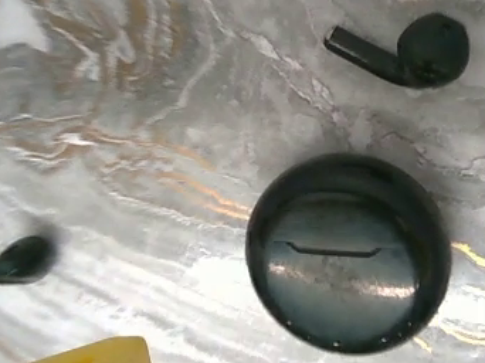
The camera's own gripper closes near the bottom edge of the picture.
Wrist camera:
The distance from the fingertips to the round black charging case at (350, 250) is 0.03 meters.
